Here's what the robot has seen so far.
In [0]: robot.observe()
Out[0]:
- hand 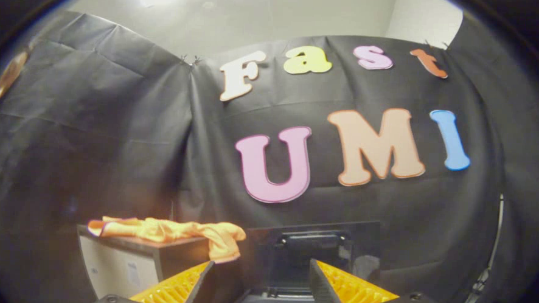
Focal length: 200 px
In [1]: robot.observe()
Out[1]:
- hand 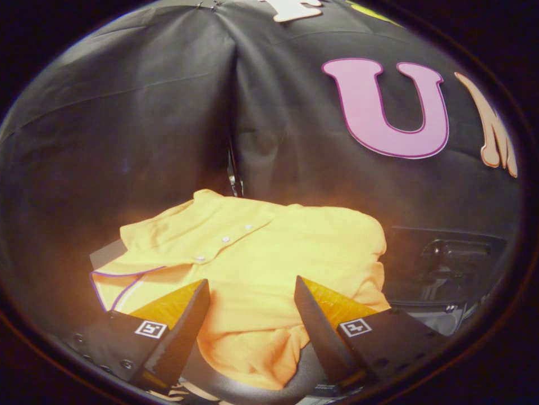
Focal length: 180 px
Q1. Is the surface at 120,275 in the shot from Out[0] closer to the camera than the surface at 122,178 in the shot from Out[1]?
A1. yep

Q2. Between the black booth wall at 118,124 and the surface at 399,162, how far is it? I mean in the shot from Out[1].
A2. 66.1cm

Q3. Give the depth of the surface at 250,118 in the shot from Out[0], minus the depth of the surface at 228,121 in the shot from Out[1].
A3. 34.6cm

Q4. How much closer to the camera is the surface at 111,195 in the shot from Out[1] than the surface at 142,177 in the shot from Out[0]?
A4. 33.7cm

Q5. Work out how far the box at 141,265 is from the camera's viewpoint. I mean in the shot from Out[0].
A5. 21.2cm

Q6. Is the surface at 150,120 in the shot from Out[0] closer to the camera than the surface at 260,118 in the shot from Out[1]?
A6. nope

